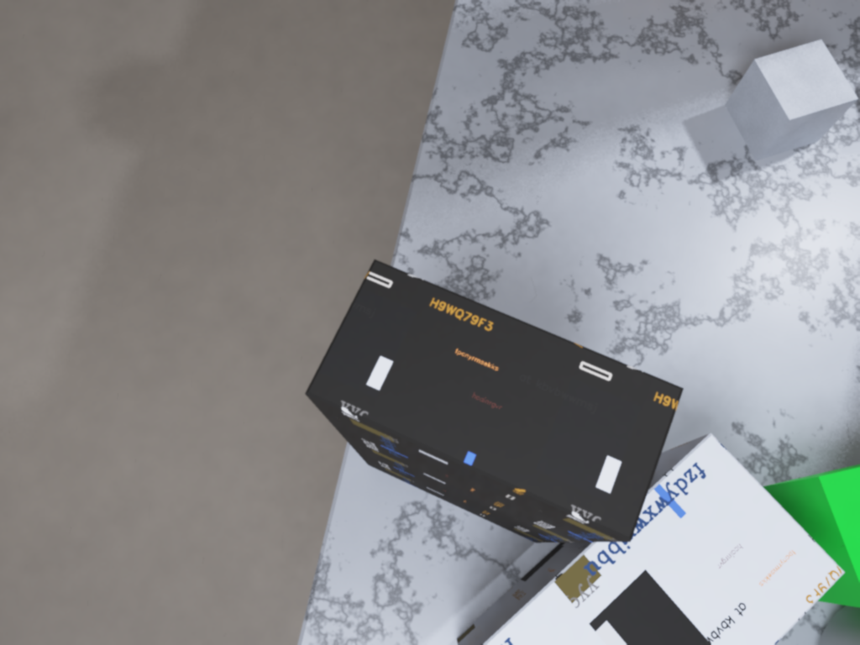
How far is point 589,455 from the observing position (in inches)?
6.49

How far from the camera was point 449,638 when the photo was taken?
0.997 ft

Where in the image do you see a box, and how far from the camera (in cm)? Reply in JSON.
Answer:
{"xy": [493, 411], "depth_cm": 16.8}

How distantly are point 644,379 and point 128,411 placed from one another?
101.4cm

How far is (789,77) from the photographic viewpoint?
347 mm

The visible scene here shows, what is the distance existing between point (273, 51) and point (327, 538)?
1.121m

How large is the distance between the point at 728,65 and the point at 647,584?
302mm

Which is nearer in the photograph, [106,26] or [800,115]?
[800,115]

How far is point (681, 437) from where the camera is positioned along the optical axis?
33.0 cm

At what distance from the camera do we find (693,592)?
0.243 metres

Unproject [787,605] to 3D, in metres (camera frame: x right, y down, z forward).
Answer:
(0.126, 0.100, 0.241)

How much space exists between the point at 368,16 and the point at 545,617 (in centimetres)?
123.1

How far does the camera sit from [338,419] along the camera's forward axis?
0.631ft

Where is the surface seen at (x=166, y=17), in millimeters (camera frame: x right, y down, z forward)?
(-488, -566, 1266)

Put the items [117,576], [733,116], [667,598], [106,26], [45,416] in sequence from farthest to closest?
[106,26] → [45,416] → [117,576] → [733,116] → [667,598]

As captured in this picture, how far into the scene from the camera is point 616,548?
0.812 ft

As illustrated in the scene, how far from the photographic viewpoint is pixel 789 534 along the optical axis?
248 millimetres
